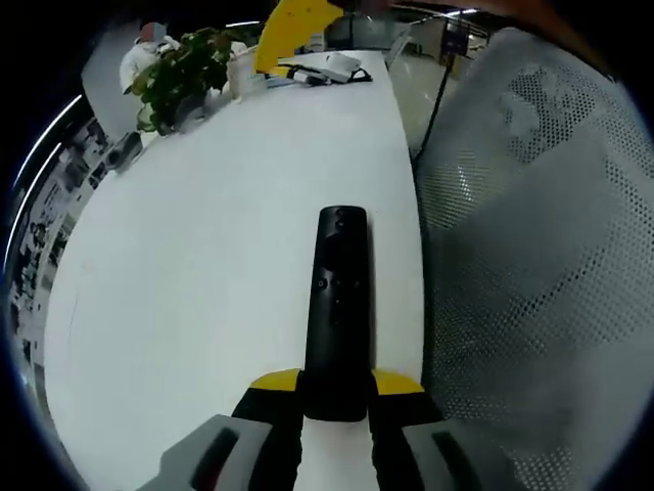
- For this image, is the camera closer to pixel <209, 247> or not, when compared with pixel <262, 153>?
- Yes
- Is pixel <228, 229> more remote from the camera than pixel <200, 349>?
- Yes
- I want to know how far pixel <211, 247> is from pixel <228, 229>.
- 0.9 in
